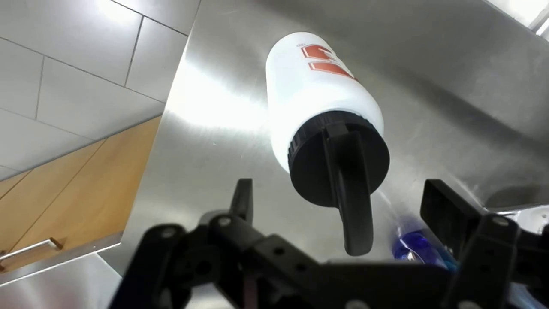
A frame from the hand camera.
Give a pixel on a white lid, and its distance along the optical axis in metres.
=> white lid not found
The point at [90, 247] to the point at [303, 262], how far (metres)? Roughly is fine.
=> 0.63
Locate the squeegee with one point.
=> not found
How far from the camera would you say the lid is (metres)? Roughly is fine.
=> 0.18
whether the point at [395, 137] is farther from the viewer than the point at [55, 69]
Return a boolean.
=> false
